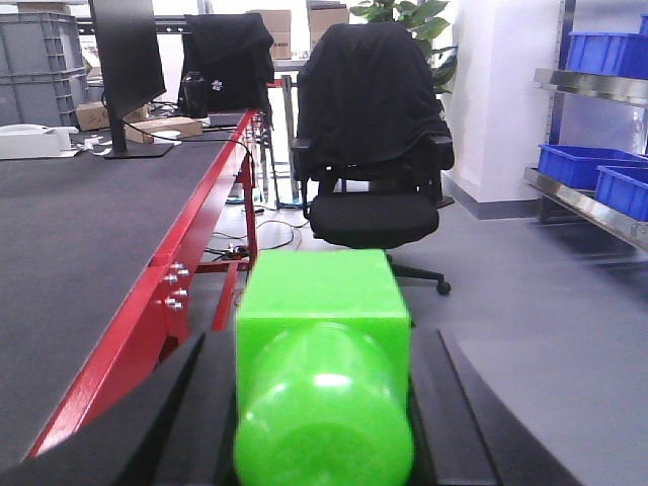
Question: What's the depth to the point at column 322, row 104 (cm)? No need to be exact. Write numbers in words.
Answer: two hundred eight centimetres

Question: What's the range from the camera to the point at column 421, row 272 (cm)? No need to be exact. Write numbers in words.
Answer: two hundred sixteen centimetres

Question: Could you estimate how far the point at column 87, row 108 is from the camera (cm)? No need to be exact. Write numbers in words.
Answer: one hundred ninety-five centimetres

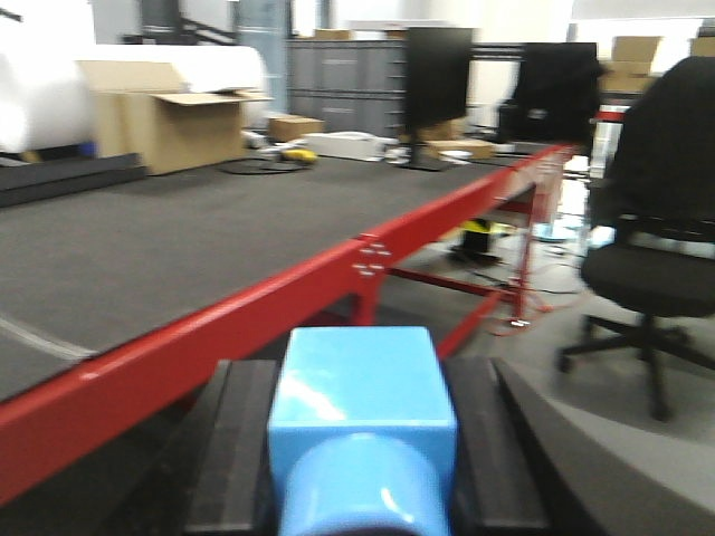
Question: What's the depth to the point at column 697, row 426 (cm)? No need to be exact. Write numbers in words.
Answer: one hundred seventy-five centimetres

Question: What's the range from the camera to the point at column 705, row 455 (cm)? No need to be exact. Write numbers in words.
Answer: one hundred sixty-three centimetres

Question: Could you estimate how far the point at column 630, row 374 is from the camera (cm)? No need to be exact. Write numbers in words.
Answer: two hundred two centimetres

